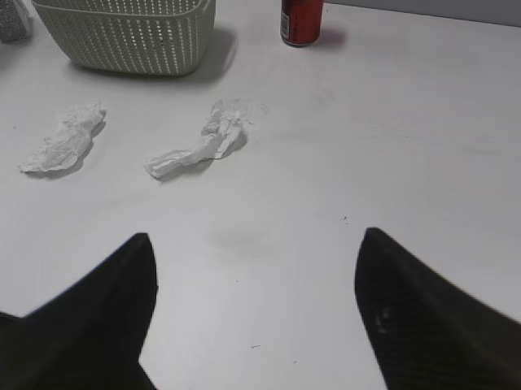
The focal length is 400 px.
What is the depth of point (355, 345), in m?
0.309
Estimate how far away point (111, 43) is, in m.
0.479
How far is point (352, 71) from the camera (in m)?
0.529
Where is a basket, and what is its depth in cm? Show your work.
Location: (140, 36)
Edges: (53, 37), (209, 37)
Size in pixels = 209 − 53 = 156 px
Actual size ≈ 18.8 cm
Depth = focal length × actual size ÷ size in pixels = 400 × 18.8 ÷ 156 = 48.2 cm
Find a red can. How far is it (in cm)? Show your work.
Location: (301, 22)
Edges: (281, 23), (321, 23)
Size in pixels = 321 − 281 = 40 px
Actual size ≈ 5.5 cm
Depth = focal length × actual size ÷ size in pixels = 400 × 5.5 ÷ 40 = 55.0 cm
